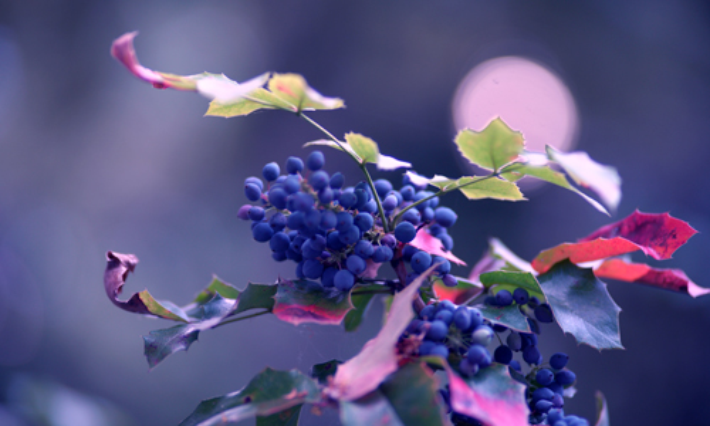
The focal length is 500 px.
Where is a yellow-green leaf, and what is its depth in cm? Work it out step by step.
Position in the image: (301, 93)
Edges: (269, 81), (342, 107)
Apparent span = sqrt((342 - 269)**2 + (107 - 81)**2) = 77 px
True span ~ 3.0 cm
Distance = focal length * true span / apparent span = 500 * 3.0 / 77 = 19.5 cm
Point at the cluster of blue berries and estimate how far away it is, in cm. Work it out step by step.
Position in the image: (340, 222)
Edges: (240, 208), (450, 242)
Apparent span = sqrt((450 - 240)**2 + (242 - 208)**2) = 213 px
True span ~ 9.2 cm
Distance = focal length * true span / apparent span = 500 * 9.2 / 213 = 21.6 cm
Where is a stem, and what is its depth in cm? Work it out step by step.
Position in the image: (359, 164)
Edges: (301, 112), (388, 232)
Apparent span = sqrt((388 - 301)**2 + (232 - 112)**2) = 148 px
True span ~ 6.7 cm
Distance = focal length * true span / apparent span = 500 * 6.7 / 148 = 22.6 cm
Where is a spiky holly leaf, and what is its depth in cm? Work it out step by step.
Position in the image: (622, 240)
Edges: (533, 260), (693, 229)
Apparent span = sqrt((693 - 533)**2 + (260 - 229)**2) = 163 px
True span ~ 8.3 cm
Distance = focal length * true span / apparent span = 500 * 8.3 / 163 = 25.5 cm
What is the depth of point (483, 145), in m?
0.201
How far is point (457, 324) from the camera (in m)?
0.193
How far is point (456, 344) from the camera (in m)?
0.196
